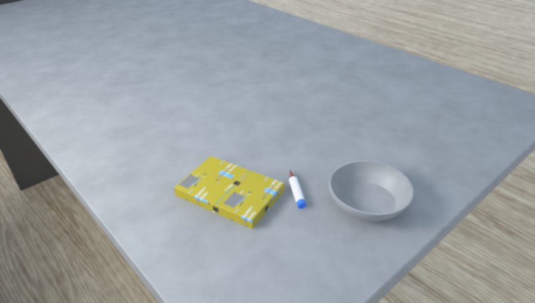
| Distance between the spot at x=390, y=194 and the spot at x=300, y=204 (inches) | 6 inches |
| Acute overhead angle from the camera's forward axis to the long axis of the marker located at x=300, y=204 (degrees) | 9 deg |
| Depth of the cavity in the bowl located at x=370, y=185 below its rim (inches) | 1 inch |
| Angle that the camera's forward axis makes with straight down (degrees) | 54 deg |
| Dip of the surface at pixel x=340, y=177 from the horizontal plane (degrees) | 58 deg |
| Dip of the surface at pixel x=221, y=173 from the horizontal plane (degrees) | 0 deg |
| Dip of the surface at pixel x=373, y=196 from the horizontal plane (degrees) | 0 deg |
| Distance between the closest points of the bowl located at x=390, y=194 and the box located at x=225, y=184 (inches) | 3 inches |
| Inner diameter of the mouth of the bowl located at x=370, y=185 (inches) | 4 inches |
